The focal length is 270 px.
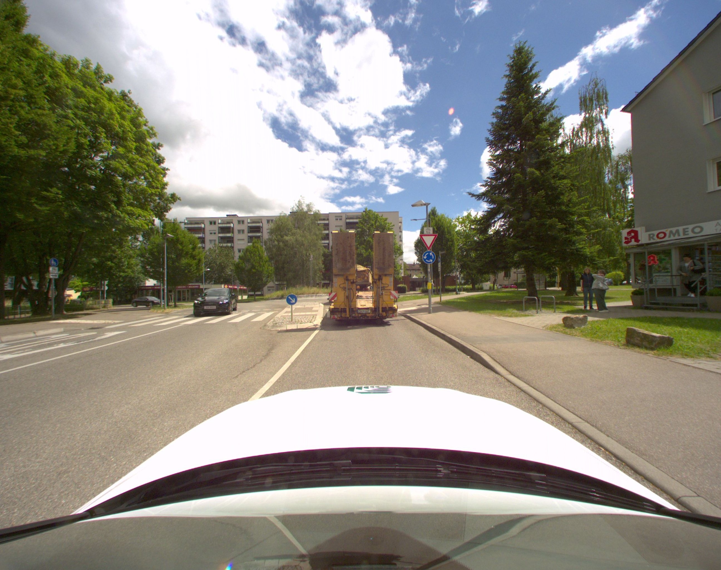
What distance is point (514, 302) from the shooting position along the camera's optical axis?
16718mm

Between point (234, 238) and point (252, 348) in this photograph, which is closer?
point (252, 348)

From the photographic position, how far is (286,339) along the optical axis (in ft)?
25.3

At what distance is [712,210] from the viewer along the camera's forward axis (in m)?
10.9

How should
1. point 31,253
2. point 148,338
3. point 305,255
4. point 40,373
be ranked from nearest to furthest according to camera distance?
point 40,373
point 148,338
point 31,253
point 305,255

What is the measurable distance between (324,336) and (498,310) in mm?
8110

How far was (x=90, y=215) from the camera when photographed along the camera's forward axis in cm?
1257

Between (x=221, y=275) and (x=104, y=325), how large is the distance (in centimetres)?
6093

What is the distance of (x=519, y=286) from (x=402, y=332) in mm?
33050

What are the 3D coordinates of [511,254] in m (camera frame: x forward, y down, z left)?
(17.21, -1.83, -9.28)

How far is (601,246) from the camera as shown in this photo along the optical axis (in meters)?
18.3

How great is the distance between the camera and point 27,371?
17.4 feet

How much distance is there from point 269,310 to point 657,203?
21.1 meters

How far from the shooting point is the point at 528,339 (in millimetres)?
6386

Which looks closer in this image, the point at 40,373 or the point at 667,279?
the point at 40,373

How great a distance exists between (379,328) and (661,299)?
462 inches

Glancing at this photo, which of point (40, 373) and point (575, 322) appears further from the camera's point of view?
point (575, 322)

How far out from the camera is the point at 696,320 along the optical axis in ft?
24.9

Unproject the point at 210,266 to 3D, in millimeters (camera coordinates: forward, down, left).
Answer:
(67769, -4131, 38833)

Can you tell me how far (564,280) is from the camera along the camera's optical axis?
33.4 metres

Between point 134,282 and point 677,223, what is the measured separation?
6884cm

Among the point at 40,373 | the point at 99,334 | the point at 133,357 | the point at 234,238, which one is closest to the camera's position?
the point at 40,373

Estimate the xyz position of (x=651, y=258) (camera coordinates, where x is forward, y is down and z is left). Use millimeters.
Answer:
(12671, -1135, -13448)
